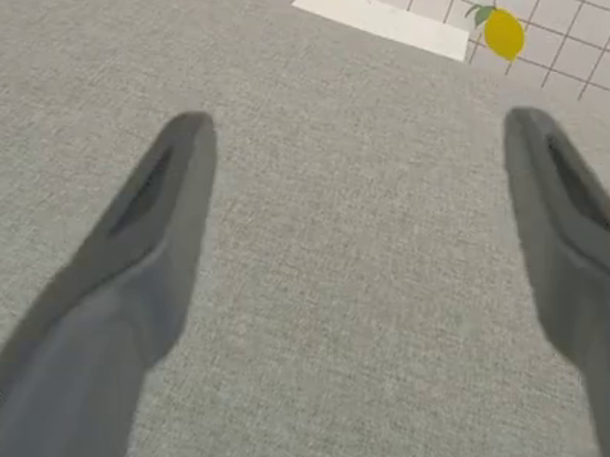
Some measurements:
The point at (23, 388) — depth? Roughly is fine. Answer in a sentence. From the lens, the point at (23, 388) is about 3 in away.
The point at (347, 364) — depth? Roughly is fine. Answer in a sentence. From the lens, the point at (347, 364) is about 10 in away.
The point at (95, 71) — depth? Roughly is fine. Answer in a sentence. From the lens, the point at (95, 71) is about 13 in away.
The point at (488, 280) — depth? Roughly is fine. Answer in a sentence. From the lens, the point at (488, 280) is about 11 in away.
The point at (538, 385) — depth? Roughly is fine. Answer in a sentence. From the lens, the point at (538, 385) is about 10 in away.
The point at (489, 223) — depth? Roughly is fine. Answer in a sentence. From the lens, the point at (489, 223) is about 12 in away.
